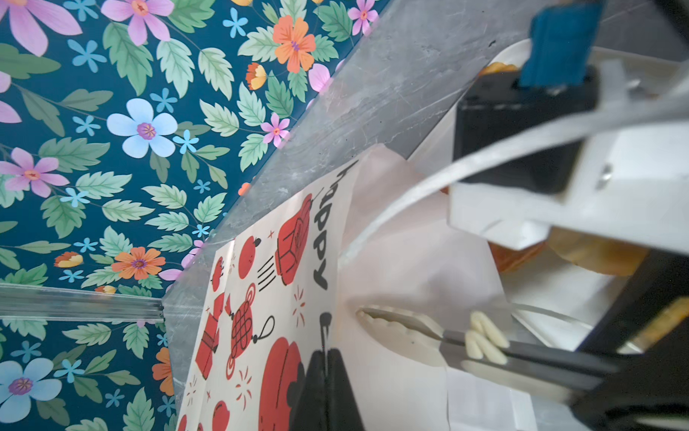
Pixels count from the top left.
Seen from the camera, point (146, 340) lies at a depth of 20.4 in.
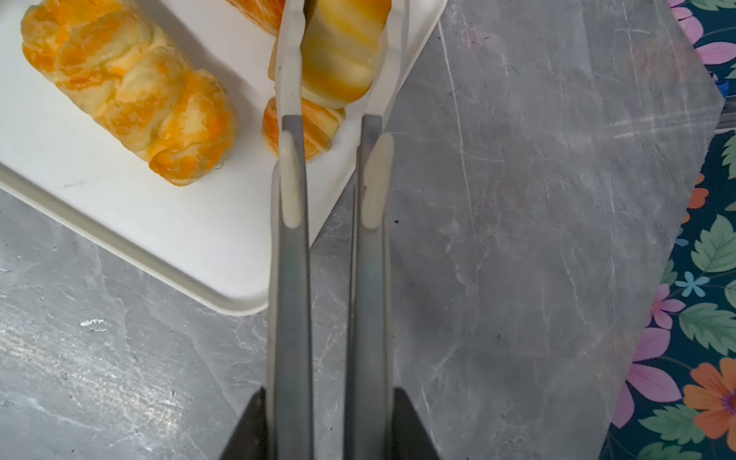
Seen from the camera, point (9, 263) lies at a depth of 7.4 in.
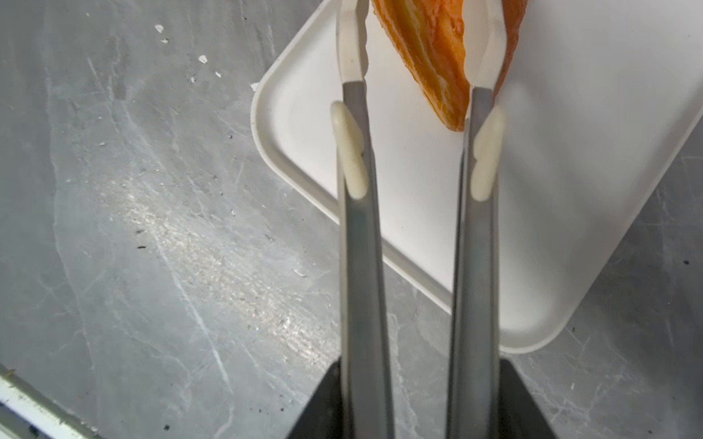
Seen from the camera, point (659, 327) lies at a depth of 9.2 in.
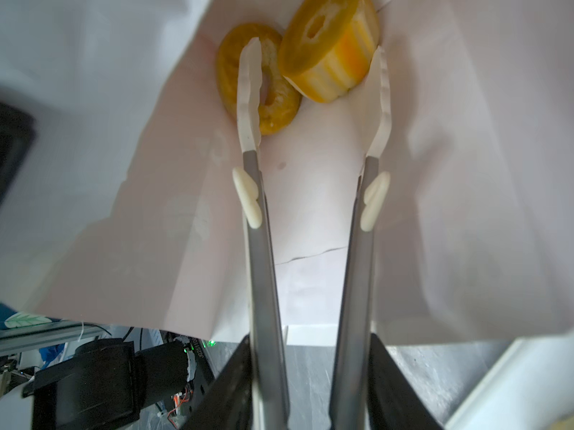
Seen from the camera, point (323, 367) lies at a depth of 8.9 in.
